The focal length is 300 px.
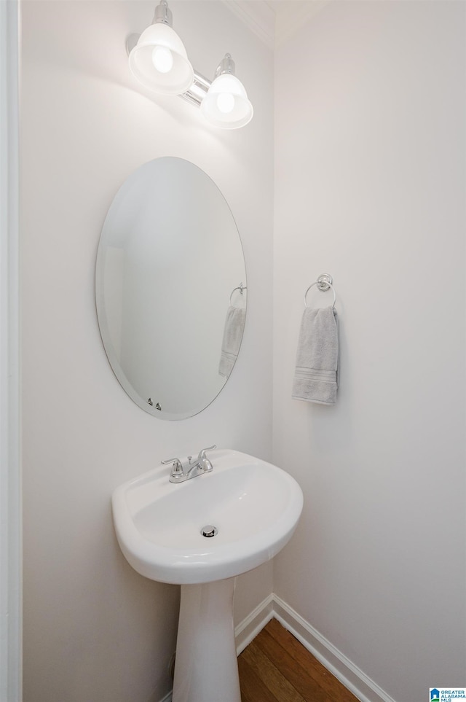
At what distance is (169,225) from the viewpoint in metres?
1.04

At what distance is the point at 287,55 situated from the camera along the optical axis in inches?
53.4

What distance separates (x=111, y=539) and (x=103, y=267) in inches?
32.2

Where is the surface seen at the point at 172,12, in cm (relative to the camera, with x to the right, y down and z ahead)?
(-21, -116, 103)

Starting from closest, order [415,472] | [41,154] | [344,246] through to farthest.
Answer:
[41,154] < [415,472] < [344,246]

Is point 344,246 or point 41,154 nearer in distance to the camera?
point 41,154

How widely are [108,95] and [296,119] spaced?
833 millimetres

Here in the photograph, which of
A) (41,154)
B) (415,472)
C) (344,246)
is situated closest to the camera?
(41,154)

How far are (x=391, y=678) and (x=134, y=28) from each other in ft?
7.56

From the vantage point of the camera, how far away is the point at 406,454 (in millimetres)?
1009

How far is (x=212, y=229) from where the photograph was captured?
1158 mm

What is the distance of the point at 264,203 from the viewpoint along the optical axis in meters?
1.39

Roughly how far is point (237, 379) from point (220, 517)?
0.52m

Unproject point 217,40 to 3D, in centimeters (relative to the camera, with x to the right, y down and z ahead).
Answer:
(-6, -121, 117)

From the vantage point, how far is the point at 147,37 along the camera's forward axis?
83 cm

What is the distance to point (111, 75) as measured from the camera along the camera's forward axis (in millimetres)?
880

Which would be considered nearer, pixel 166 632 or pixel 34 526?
pixel 34 526

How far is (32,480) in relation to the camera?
2.49 feet

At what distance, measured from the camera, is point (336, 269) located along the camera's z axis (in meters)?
1.19

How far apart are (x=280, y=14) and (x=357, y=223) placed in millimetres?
1096

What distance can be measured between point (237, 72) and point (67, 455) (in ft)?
5.18

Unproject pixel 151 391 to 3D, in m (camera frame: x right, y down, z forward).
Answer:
(-0.27, 0.14, 0.99)

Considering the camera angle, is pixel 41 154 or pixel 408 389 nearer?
pixel 41 154
